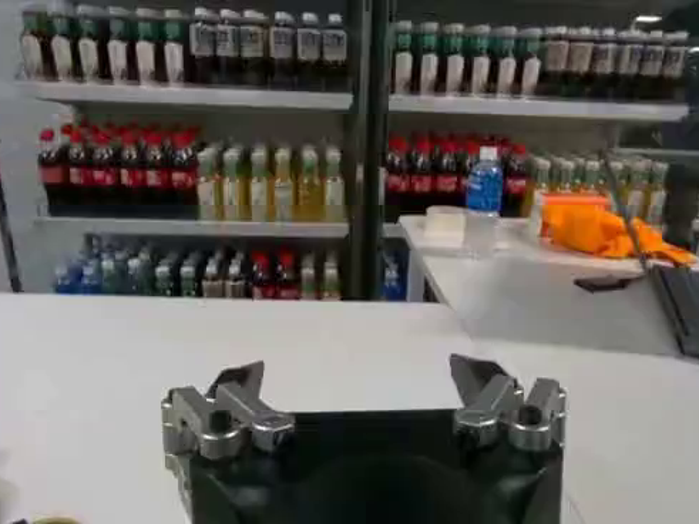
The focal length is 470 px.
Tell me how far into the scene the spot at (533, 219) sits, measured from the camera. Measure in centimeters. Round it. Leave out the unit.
113
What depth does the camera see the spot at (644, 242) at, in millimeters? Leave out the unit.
957
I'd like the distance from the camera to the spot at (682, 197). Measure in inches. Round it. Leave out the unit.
54
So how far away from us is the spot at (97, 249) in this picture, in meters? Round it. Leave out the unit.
1.59
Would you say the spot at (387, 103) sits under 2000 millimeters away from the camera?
yes
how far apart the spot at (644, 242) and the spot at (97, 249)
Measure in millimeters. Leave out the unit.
1585
